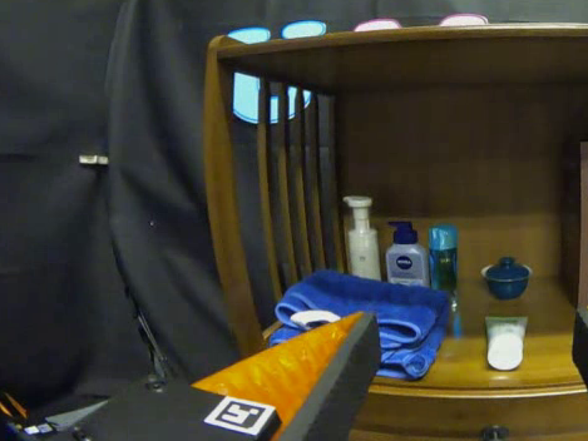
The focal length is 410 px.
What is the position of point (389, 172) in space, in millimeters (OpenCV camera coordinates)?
(161, -94, 678)

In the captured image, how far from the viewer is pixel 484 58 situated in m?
0.35

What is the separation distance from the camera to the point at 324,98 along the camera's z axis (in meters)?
0.68

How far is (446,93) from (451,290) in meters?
0.36

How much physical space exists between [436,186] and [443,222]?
7.1 centimetres

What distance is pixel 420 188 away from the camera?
0.66 meters

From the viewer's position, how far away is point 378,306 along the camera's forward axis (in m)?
0.46

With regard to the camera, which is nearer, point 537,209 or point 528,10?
point 537,209

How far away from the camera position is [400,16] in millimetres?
941

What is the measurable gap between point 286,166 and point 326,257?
20.6 centimetres

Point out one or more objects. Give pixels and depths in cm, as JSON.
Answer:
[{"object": "white pump bottle", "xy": [360, 239], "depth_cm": 58.8}, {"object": "drawer", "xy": [482, 421], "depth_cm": 33.6}, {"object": "folded blue towel", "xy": [389, 301], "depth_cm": 47.1}, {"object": "blue-capped bottle", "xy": [406, 256], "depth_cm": 58.4}, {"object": "wooden top shelf", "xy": [488, 45], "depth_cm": 29.6}, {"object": "small dark blue lidded bowl", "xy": [505, 278], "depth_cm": 51.4}]

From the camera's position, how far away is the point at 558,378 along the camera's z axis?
31.9 cm

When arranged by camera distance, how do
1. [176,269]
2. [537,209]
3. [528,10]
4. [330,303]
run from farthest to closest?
[176,269], [528,10], [537,209], [330,303]

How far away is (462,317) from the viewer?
0.51m

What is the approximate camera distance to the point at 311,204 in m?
0.63

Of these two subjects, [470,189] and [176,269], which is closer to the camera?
[470,189]

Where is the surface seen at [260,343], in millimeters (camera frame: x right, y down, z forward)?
(-51, 160, 458)

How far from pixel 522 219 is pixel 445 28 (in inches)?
17.19
